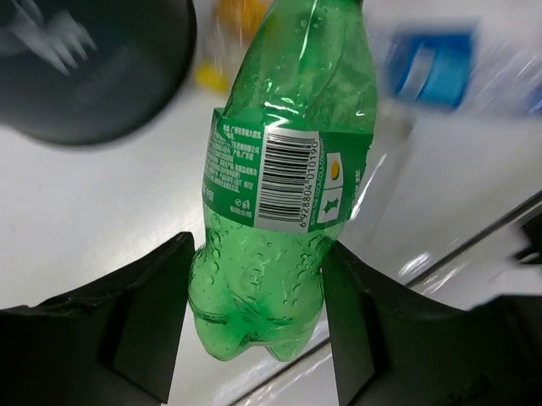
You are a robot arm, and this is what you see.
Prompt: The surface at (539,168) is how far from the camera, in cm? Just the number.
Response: 33.8

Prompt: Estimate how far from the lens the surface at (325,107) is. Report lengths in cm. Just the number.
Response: 10.7

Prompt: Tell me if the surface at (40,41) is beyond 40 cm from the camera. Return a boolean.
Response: false

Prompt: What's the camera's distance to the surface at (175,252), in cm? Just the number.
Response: 11.8

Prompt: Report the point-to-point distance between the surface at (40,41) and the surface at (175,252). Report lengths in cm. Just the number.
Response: 14.6

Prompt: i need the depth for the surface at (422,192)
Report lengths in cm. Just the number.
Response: 33.7

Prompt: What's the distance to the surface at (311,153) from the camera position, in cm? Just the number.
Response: 10.4

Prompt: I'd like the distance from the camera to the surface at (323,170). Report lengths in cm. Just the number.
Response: 10.8

